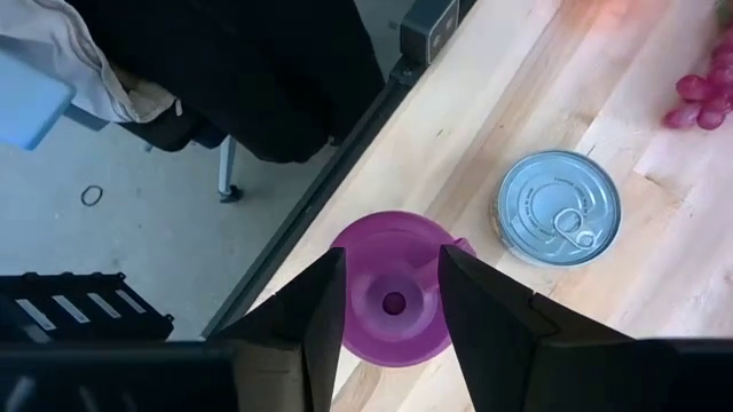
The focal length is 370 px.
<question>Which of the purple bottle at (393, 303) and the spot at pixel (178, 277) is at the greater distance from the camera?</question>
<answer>The spot at pixel (178, 277).</answer>
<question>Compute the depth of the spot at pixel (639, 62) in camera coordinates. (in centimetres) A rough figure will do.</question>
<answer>About 31 cm.</answer>
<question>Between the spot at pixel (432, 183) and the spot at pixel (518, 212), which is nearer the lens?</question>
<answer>The spot at pixel (518, 212).</answer>
